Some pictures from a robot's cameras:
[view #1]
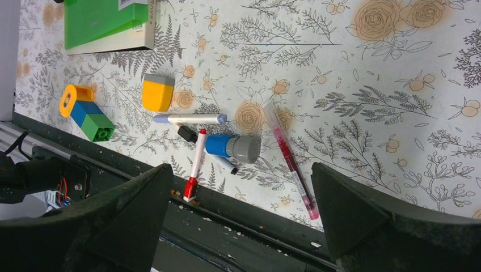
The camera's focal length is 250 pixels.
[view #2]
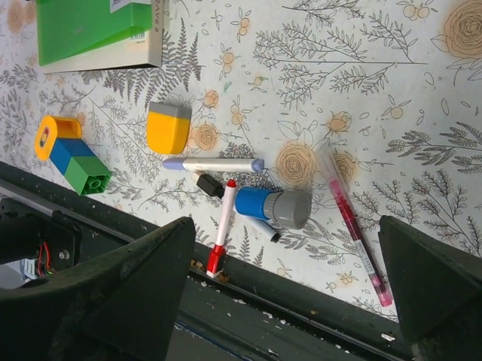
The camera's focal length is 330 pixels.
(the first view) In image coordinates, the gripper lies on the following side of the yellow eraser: right.
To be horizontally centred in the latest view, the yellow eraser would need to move right.
